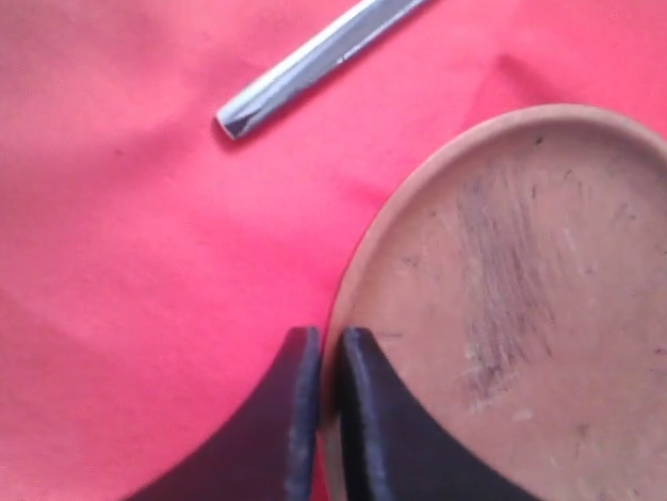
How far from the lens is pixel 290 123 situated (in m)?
0.15

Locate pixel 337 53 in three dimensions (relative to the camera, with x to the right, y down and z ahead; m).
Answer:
(0.001, -0.058, 0.153)

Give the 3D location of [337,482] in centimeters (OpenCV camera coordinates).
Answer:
(0.1, 4.2, 9.9)

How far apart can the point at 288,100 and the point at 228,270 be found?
5.3cm

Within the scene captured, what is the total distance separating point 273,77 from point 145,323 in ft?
0.27

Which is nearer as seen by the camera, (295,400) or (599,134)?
(295,400)

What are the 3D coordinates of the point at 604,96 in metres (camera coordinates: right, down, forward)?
(0.088, -0.050, 0.171)

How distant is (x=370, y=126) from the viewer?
0.16m

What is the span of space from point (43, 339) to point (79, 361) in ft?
0.04

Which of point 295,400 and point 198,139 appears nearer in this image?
point 295,400

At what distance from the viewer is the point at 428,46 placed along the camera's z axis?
0.16 meters

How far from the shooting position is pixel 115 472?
15.9 centimetres

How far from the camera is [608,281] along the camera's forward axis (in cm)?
16.2

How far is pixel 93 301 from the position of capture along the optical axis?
15.2 centimetres

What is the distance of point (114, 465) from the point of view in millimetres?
159

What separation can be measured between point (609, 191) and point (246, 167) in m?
0.11

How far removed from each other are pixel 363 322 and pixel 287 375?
0.04 metres

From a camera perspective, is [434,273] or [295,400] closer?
[295,400]

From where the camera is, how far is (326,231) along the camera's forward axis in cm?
16.1

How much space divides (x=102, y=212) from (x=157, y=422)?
64mm

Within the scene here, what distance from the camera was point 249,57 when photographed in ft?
0.49
